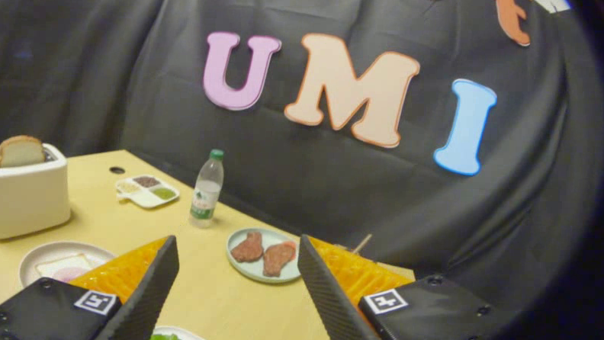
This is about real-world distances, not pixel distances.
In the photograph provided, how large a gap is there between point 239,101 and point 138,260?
2.417 feet

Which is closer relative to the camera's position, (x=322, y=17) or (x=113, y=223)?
(x=113, y=223)

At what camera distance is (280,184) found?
0.79m

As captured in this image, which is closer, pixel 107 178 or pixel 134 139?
pixel 107 178

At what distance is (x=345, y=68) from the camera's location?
0.66 m

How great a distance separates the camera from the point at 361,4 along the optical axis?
23.19 inches

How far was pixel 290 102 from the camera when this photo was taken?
2.365ft

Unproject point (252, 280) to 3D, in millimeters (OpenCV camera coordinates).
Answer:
(-91, 271, 473)

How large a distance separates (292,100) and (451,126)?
493 mm

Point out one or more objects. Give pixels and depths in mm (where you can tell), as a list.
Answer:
- white plate (36, 260)
- white toaster (16, 195)
- clear water bottle (207, 189)
- small divided dish (146, 192): 597 mm
- pale green plate (241, 267): 468 mm

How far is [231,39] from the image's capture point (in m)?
0.70

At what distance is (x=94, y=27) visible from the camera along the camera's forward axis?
537 mm

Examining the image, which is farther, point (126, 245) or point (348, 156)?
point (348, 156)

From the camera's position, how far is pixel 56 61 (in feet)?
1.53

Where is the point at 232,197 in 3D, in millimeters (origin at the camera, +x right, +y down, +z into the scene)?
(-236, 112, 844)

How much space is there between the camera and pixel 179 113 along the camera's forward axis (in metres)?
0.82

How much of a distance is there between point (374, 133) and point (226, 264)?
0.54 metres

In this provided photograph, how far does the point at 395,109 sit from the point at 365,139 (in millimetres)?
132
